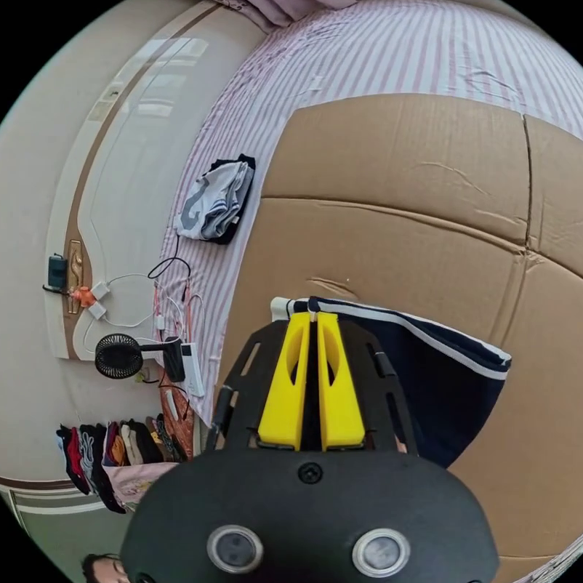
At what distance from the camera does point 248,169 appear, in m? A rough figure will do. Answer: 0.57
From the camera, how far is point 451,366, in m? A rough figure will do. Answer: 0.22
closer to camera: point 251,195 or point 453,299? Answer: point 453,299
Depth of point 145,270 from the viewer, in m? A rough figure will do. Answer: 0.96
distance point 234,332 and point 251,195
Answer in m. A rough figure will do. Answer: 0.42
What's the camera depth reading for point 278,177, in m? A rough figure will do. Answer: 0.51
